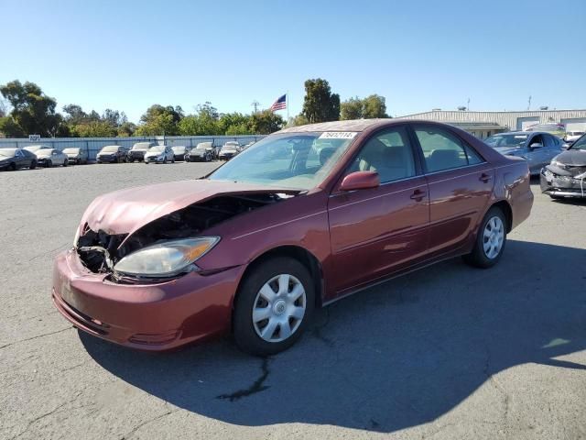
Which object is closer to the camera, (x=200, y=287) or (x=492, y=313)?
(x=200, y=287)

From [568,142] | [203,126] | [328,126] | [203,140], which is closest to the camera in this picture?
[328,126]

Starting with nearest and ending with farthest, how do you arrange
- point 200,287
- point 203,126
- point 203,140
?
point 200,287 < point 203,140 < point 203,126

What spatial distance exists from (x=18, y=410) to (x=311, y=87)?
70.7 m

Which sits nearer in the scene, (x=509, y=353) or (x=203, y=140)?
(x=509, y=353)

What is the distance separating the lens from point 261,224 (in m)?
3.07

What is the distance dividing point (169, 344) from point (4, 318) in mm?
2066

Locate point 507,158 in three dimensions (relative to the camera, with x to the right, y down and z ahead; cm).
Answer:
(250, -72, 525)

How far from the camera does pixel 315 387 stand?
282cm

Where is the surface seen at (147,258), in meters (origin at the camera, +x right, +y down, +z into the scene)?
(-0.92, 0.25, 2.88)

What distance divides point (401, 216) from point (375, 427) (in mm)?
1927

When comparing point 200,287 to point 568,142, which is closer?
point 200,287

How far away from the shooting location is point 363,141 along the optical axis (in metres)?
3.85

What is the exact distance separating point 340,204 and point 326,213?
0.16 m

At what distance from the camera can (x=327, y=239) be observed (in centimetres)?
339

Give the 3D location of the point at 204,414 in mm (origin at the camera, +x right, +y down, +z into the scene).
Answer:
(-504, 1110, 2576)

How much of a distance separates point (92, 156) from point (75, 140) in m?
2.44

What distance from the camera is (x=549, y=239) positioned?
637 centimetres

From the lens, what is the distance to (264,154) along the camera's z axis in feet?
14.7

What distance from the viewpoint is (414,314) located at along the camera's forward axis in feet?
12.7

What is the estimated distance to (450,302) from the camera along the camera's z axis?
4145 mm

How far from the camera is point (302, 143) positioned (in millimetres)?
4234

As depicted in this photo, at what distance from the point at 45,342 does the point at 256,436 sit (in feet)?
6.65
